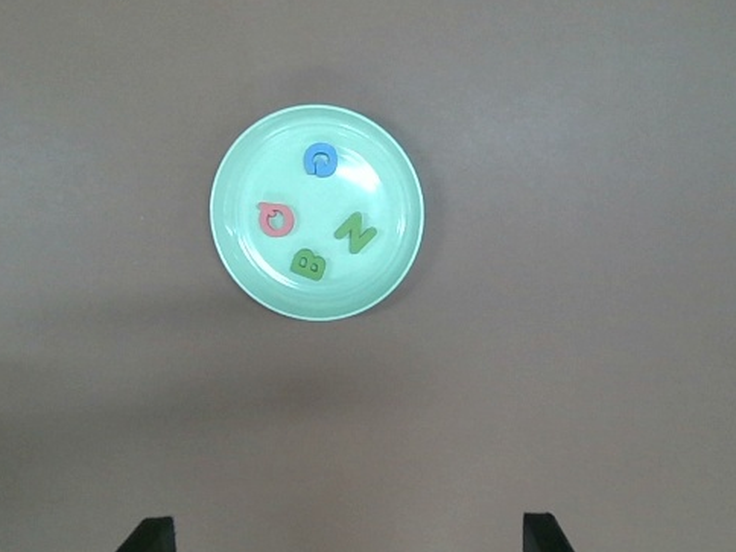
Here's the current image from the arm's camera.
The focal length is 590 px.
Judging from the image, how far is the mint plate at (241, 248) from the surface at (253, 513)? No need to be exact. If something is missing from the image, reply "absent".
0.28 m

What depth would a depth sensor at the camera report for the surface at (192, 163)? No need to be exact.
0.58 m

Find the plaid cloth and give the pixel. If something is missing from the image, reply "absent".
absent

